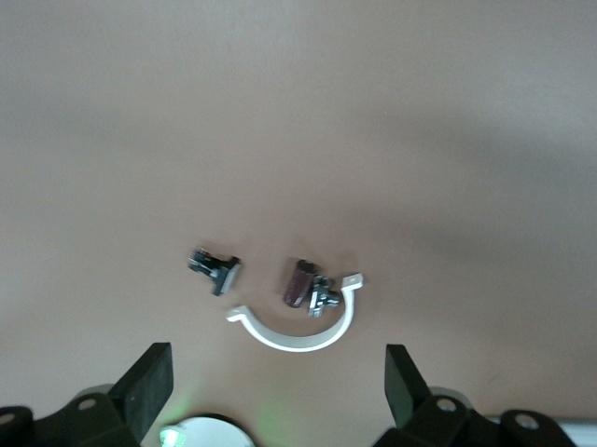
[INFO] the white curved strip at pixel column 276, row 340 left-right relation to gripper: left
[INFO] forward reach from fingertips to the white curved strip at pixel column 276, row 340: 359 mm
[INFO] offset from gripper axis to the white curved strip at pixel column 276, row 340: left 27 mm, down 137 mm
